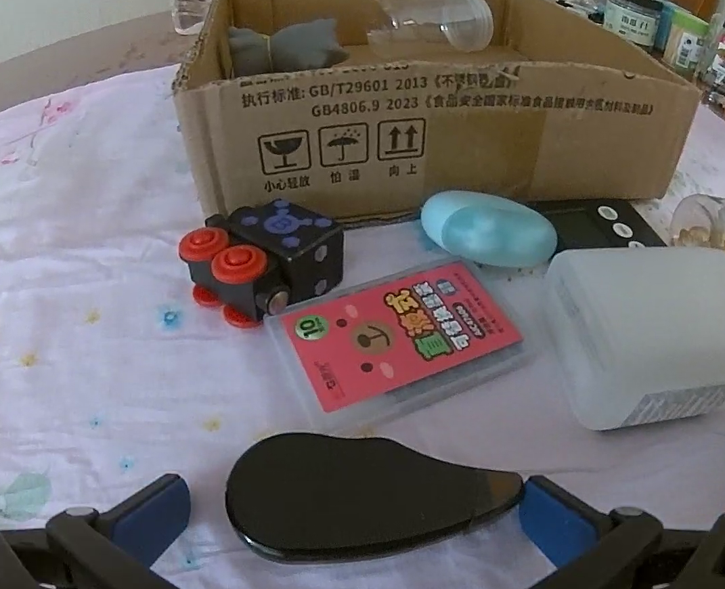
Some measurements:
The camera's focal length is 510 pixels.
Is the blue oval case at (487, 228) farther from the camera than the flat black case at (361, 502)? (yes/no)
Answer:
Yes
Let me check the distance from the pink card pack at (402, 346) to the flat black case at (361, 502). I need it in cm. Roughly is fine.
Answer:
6 centimeters
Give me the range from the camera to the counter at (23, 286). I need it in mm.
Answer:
203 millimeters
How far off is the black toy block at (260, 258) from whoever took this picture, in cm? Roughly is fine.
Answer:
17 centimeters
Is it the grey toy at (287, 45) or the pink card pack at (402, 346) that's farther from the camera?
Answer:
The grey toy
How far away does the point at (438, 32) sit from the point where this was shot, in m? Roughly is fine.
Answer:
0.36 meters
